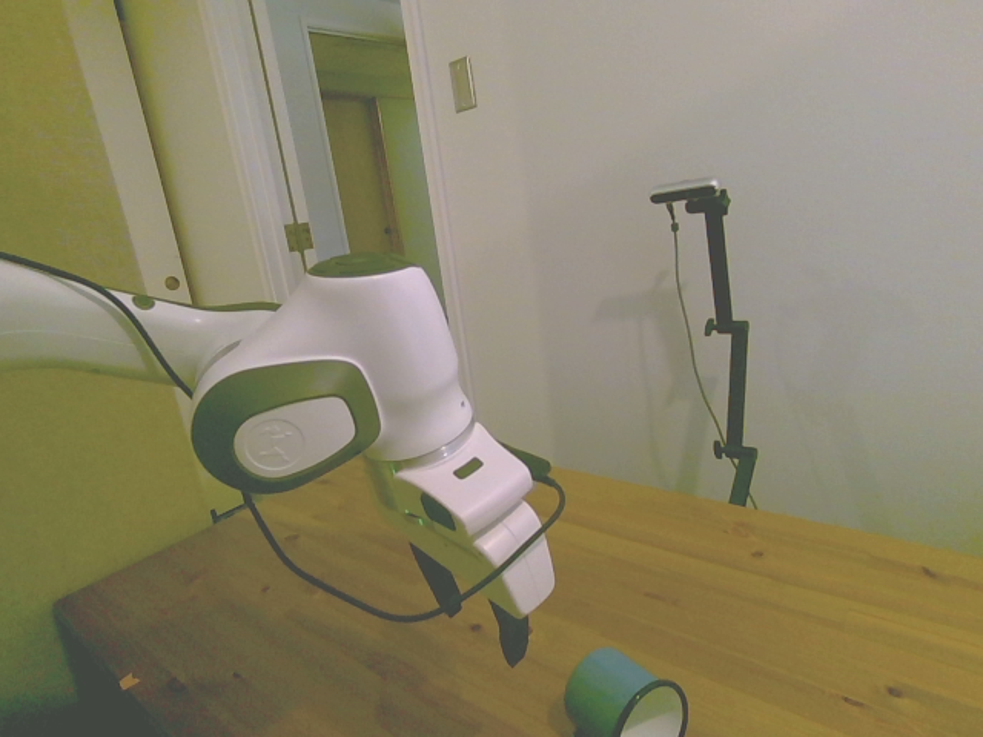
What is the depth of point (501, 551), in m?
0.40
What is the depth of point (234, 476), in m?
0.36
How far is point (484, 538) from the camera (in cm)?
39.8
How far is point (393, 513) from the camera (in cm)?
52.7
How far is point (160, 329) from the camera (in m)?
0.43
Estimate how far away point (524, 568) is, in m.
0.41
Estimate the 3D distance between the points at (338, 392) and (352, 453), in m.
0.04
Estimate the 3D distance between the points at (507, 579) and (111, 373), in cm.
31.0
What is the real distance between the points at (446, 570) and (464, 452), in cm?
17.9
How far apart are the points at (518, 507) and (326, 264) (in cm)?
20.6
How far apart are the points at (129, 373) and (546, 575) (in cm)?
32.6
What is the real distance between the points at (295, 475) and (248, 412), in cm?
4.9
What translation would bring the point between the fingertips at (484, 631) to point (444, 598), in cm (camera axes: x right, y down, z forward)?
-3.7, -2.4, 1.6
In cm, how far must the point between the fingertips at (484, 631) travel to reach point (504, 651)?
5.1
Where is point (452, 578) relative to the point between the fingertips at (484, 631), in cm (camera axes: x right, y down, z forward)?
-3.0, -4.2, 1.8
